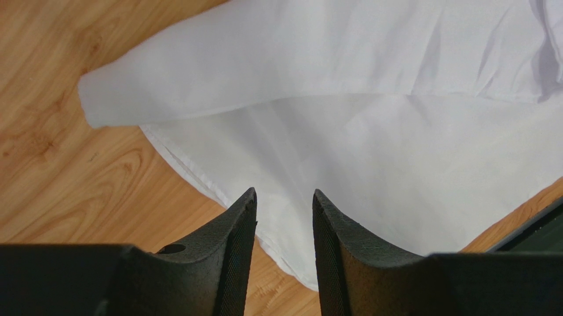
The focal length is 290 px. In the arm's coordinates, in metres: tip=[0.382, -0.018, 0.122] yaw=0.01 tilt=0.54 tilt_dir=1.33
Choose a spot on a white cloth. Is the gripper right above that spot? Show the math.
White cloth: pixel (396, 97)
Going straight down, the gripper lands at: (266, 137)
Error right in the picture ≈ 0.119 m
Error up in the picture ≈ 0.035 m
Picture right, in the arm's axes = (cos(yaw), sin(yaw)) = (cos(0.01), sin(0.01)) = (1.000, 0.010)
Picture up, in the arm's axes = (-sin(yaw), cos(yaw)) = (-0.010, 1.000)
Move = error right · picture right + error up · picture up = 0.119 · (1.000, 0.010) + 0.035 · (-0.010, 1.000) = (0.119, 0.036) m
Goal = tip + move = (0.382, -0.018) + (0.119, 0.036) = (0.501, 0.018) m
Distance to move = √(0.119² + 0.036²) = 0.124 m
Lined up (within 0.02 m)? 0.124 ≥ 0.02, so no
